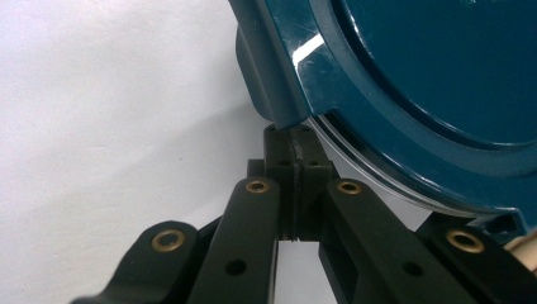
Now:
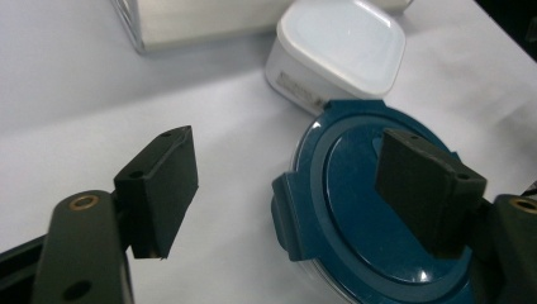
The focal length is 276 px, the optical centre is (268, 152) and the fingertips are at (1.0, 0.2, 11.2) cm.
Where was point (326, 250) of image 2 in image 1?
[349, 96]
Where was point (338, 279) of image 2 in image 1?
[375, 145]
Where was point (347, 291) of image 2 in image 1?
[390, 164]
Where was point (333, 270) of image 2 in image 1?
[365, 131]
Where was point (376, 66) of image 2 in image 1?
out of view
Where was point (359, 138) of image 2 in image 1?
out of view
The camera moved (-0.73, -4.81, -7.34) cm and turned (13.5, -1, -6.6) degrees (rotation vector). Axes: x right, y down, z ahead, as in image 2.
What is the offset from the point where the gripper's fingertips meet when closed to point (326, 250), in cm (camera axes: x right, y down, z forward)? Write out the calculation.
Match in image 1: (349, 96)
Lens distortion: small
Without the rotation = (349, 96) rotated by (-13.5, 1, 6.6) degrees = (355, 171)
Shift in y = 171 - 250 = -79 px
Pixels from centre = 171 - 152 = 19 px
Depth = (focal length * move down - pixels from centre * move ahead) / shift = (276 * (-4.81) - 19 * (-7.34)) / (-79) = (-1327.56 - (-139.46)) / (-79) = -1188.1 / (-79) = 15.0 cm
Right of the camera = (x - centre x) * depth / focal length = (326 - 268) * 15.0 / 276 = 3.2 cm
Down from the camera = (y - centre y) * depth / focal length = (250 - 152) * 15.0 / 276 = 5.3 cm
Offset = (right, down, depth) - fingertips = (3.2, 5.3, 15.0) - (1.0, 0.2, 11.2) = (2.2, 5.1, 3.8) cm
Between the fingers? no
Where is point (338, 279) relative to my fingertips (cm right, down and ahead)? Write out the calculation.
Match in image 1: (375, 145)
Lens distortion: small
Without the rotation = (375, 145) rotated by (-13.5, 1, 6.6) degrees = (380, 224)
Shift in y = 224 - 279 = -55 px
Pixels from centre = 224 - 152 = 72 px
Depth = (focal length * move down - pixels from centre * move ahead) / shift = (276 * (-4.81) - 72 * (-7.34)) / (-55) = (-1327.56 - (-528.48)) / (-55) = -799.08 / (-55) = 14.5 cm
Right of the camera = (x - centre x) * depth / focal length = (338 - 268) * 14.5 / 276 = 3.7 cm
Down from the camera = (y - centre y) * depth / focal length = (279 - 152) * 14.5 / 276 = 6.7 cm
Offset = (right, down, depth) - fingertips = (3.7, 6.7, 14.5) - (1.0, 0.2, 11.2) = (2.7, 6.5, 3.3) cm
Between the fingers? no
